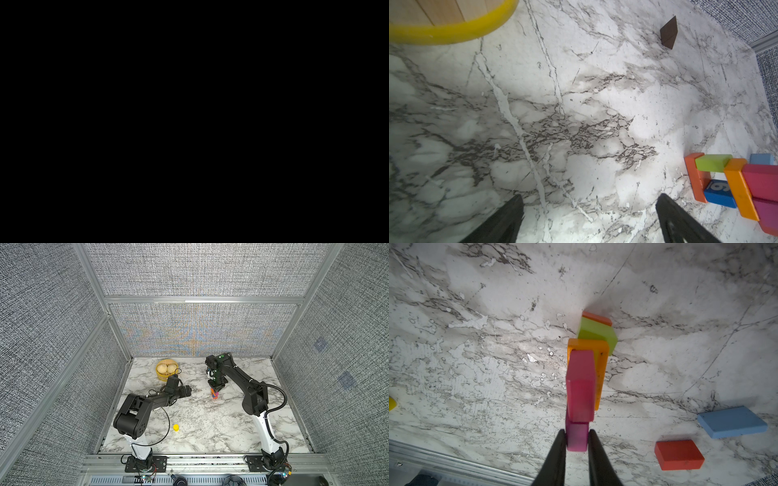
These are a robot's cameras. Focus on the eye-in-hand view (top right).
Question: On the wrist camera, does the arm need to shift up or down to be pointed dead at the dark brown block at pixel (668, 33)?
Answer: up

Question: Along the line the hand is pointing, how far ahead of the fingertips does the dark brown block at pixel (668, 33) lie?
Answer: 20 cm

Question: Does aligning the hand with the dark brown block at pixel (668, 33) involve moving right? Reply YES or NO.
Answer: YES

